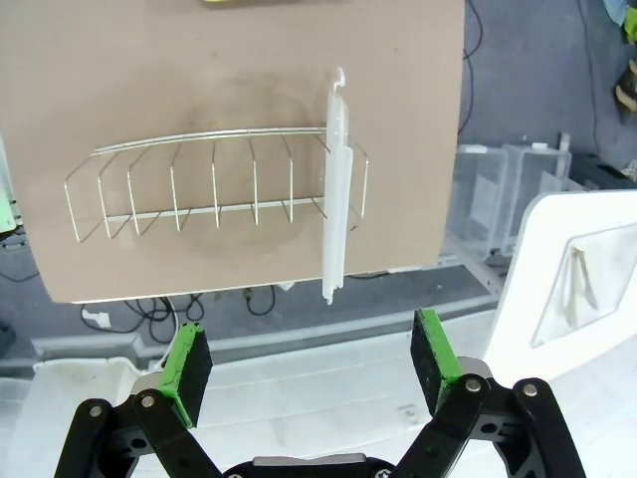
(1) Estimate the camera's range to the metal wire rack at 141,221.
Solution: Roughly 41.2 centimeters.
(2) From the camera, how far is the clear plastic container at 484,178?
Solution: Roughly 149.5 centimeters.
